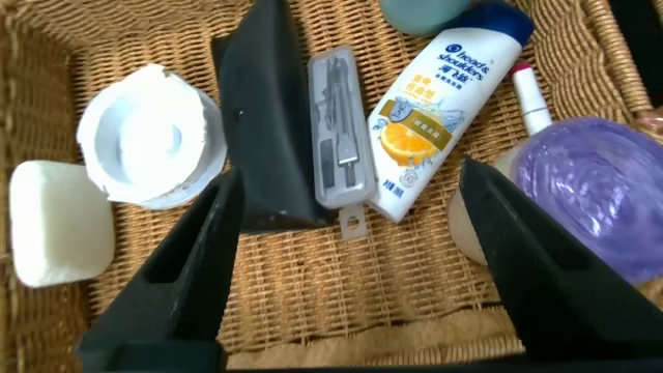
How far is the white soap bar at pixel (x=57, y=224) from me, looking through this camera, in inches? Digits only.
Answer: 8.7
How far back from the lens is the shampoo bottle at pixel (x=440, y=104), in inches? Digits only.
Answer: 8.5
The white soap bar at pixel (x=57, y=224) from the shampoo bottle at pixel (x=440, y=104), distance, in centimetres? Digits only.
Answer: 26.6
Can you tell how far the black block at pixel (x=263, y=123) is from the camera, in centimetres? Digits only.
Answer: 23.9
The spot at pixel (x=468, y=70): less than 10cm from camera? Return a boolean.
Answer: false
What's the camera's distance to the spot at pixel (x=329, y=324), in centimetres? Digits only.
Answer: 24.0
